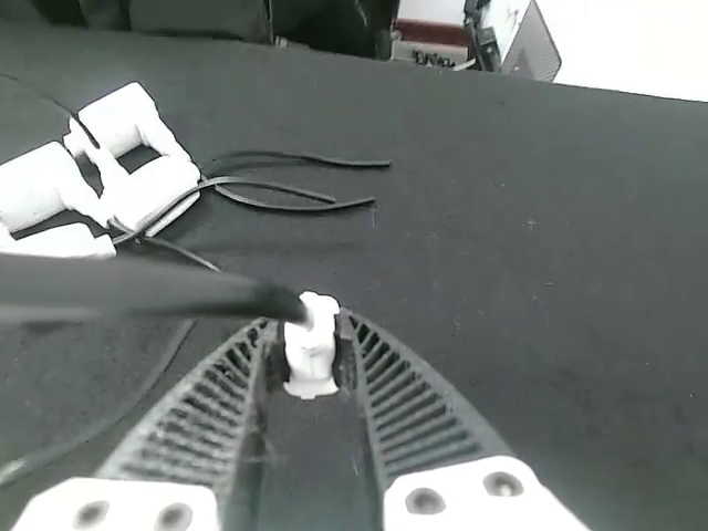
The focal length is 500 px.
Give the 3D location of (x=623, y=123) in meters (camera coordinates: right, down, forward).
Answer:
(0.207, -0.101, 0.380)

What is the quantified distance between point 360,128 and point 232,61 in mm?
119

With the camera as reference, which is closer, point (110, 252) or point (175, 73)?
point (110, 252)

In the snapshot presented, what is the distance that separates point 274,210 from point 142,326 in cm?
10.1

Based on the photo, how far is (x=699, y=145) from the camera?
1.216 feet

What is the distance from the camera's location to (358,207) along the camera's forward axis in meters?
0.313

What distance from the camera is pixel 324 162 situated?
0.333m

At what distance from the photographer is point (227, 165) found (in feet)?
1.068

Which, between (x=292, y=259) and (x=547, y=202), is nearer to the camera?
(x=292, y=259)

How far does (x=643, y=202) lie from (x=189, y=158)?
0.297 metres

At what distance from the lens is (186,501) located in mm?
73

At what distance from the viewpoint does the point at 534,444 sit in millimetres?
237

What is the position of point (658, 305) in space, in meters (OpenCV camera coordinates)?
(0.177, 0.027, 0.287)

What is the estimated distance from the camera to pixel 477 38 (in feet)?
4.179

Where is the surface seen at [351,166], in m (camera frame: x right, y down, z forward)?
(0.002, -0.061, 0.334)

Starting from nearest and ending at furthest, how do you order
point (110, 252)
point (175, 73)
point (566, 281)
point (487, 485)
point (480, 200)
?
point (487, 485) < point (110, 252) < point (566, 281) < point (480, 200) < point (175, 73)

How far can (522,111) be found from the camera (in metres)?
0.381

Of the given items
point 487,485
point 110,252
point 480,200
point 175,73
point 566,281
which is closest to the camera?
point 487,485

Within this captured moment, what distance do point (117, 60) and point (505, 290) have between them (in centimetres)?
32.4

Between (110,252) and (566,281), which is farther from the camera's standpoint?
(566,281)

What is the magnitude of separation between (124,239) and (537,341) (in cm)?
22.8

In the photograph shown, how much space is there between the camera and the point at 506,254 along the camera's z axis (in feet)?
0.985

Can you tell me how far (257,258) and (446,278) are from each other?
10.9cm
